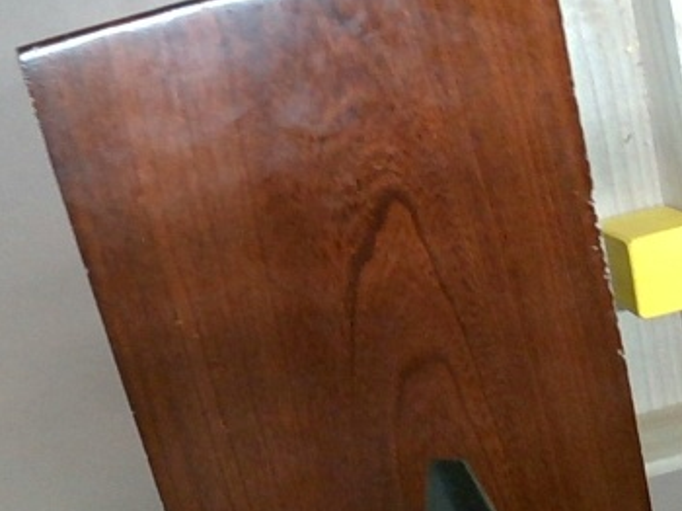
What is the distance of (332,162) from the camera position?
1.214 ft

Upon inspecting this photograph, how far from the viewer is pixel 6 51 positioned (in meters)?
0.52

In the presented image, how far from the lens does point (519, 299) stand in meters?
0.40

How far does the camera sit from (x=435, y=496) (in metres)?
0.15

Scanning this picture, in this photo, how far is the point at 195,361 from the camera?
0.39 metres

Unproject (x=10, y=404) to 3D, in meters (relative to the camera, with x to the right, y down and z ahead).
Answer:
(-0.267, 0.121, 0.594)

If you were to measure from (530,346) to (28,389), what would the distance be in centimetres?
39.9

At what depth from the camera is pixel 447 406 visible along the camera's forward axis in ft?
1.35

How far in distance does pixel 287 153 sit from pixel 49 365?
0.34 metres

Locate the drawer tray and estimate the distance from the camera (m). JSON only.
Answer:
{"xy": [638, 106], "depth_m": 0.477}

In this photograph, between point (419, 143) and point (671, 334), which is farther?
point (671, 334)

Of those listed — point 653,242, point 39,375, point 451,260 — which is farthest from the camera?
point 39,375

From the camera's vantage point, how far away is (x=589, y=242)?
1.307 feet

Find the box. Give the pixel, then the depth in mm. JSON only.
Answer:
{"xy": [345, 281], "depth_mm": 387}

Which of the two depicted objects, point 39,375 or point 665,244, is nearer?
point 665,244

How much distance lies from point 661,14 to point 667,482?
0.43 metres

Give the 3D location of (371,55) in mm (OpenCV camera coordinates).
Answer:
(14, -96, 359)

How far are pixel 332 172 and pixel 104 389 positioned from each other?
0.33 meters

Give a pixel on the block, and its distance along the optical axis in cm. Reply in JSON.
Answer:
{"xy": [655, 260], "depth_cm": 45.2}

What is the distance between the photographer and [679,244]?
451mm
